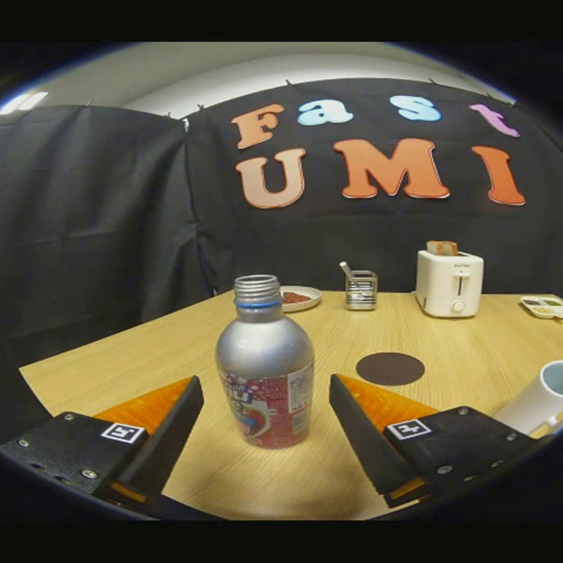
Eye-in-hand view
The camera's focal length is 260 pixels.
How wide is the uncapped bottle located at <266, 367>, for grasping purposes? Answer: I'd say 6.8 cm.
